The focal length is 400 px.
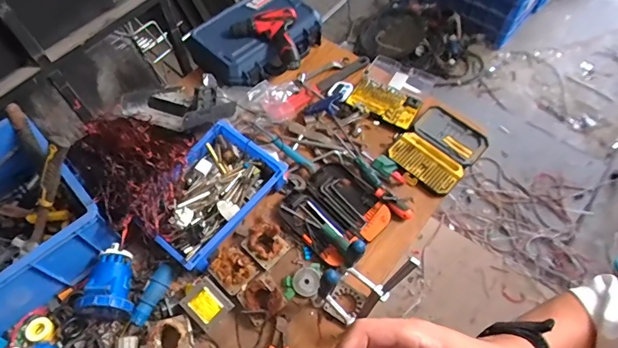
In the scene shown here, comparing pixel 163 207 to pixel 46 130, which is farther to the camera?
pixel 46 130

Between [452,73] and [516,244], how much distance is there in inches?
50.64

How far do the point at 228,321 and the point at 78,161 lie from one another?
46.0 centimetres

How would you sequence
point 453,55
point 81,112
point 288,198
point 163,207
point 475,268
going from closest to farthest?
point 163,207, point 288,198, point 81,112, point 475,268, point 453,55

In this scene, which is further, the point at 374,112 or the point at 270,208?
the point at 374,112

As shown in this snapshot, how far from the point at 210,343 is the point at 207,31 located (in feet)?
2.709

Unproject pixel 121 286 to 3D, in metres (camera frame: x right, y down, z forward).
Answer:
(-0.384, 0.232, 0.815)

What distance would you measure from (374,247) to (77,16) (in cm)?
94.5

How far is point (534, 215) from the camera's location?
77.33 inches

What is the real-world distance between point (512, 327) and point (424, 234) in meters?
1.495

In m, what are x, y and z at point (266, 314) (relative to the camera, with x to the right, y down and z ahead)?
(-0.087, 0.288, 0.818)

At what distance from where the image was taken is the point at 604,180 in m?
2.076

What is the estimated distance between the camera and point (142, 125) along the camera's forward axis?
0.905 m

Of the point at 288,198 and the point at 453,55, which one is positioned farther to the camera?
the point at 453,55

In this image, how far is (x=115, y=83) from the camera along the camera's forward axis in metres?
1.422

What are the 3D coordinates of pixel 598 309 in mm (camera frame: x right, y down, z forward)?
(283, 132, 393)

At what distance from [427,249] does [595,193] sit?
980mm

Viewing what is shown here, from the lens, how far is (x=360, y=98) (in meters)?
1.168

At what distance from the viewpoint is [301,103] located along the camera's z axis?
113.6 cm

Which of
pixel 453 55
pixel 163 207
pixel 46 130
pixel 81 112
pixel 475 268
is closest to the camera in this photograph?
pixel 163 207

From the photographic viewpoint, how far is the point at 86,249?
0.837m

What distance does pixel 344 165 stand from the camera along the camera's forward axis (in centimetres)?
105.7

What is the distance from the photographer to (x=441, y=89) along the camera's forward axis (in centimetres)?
261.4
